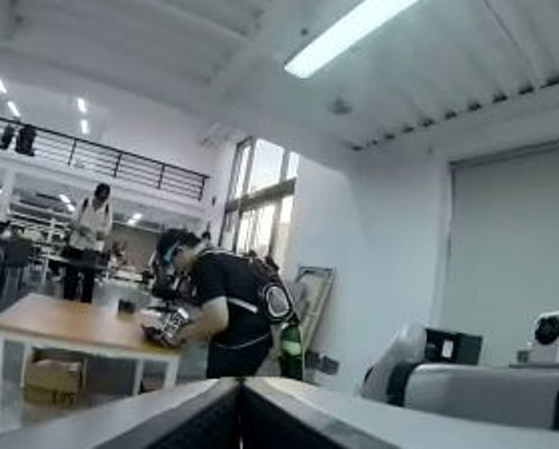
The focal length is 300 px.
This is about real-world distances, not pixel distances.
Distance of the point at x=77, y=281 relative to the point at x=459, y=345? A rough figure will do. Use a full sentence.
The straight-line distance between the point at x=459, y=345 and the point at x=77, y=281 is 3.7m.
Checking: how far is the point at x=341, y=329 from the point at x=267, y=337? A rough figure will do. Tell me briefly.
Straight-line distance, the point at x=341, y=329 to the point at x=267, y=337: 2.1m.
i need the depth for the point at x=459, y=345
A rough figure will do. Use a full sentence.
The depth of the point at x=459, y=345 is 1.8m.
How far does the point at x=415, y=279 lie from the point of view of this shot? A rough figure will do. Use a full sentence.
The depth of the point at x=415, y=279 is 2.9m.
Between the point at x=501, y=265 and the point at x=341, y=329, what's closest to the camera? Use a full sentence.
The point at x=501, y=265 and the point at x=341, y=329 differ in depth, and the closer of them is the point at x=501, y=265.
